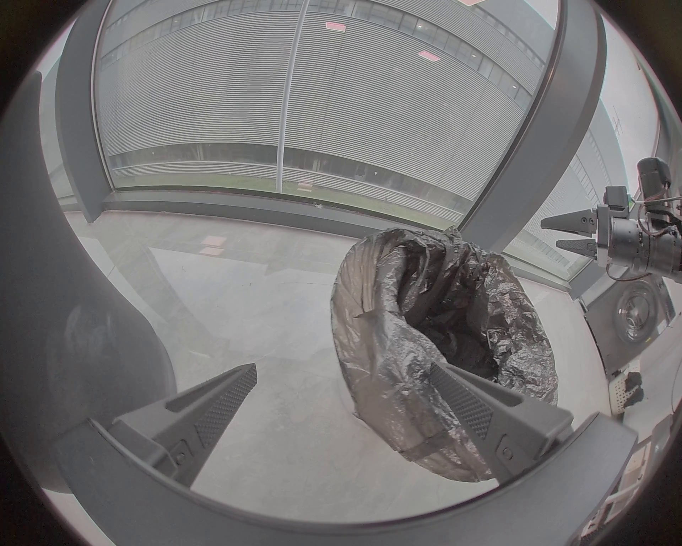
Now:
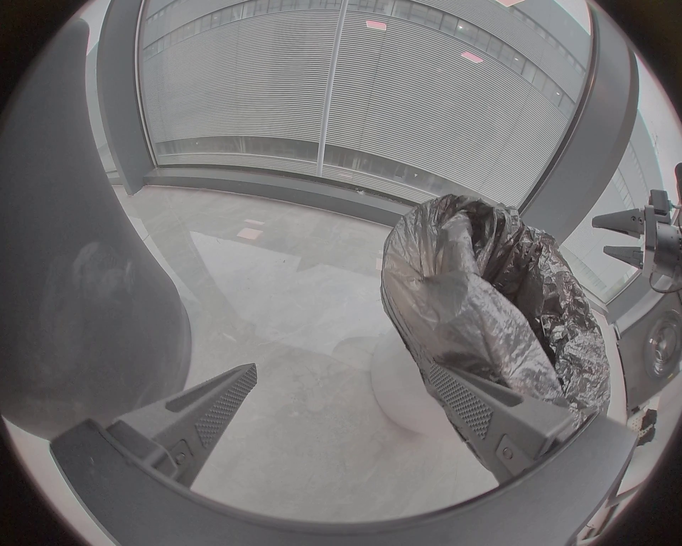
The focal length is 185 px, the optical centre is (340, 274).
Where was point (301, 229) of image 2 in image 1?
[264, 249]
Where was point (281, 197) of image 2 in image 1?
[241, 216]
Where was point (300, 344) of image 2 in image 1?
[275, 364]
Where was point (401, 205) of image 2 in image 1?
[359, 215]
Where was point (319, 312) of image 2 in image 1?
[289, 331]
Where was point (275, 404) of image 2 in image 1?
[262, 421]
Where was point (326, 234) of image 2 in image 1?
[288, 252]
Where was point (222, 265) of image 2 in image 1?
[191, 295]
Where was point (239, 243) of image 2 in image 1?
[205, 270]
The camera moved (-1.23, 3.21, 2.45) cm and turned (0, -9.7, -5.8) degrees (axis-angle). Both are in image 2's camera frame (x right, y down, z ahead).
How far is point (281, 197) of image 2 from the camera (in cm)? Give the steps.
Same point in image 1: (241, 216)
Lens distortion: too large to triangulate
Estimated depth: about 48.5 cm
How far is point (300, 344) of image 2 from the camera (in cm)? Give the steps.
Same point in image 1: (275, 364)
Lens distortion: too large to triangulate
Estimated depth: about 27.3 cm
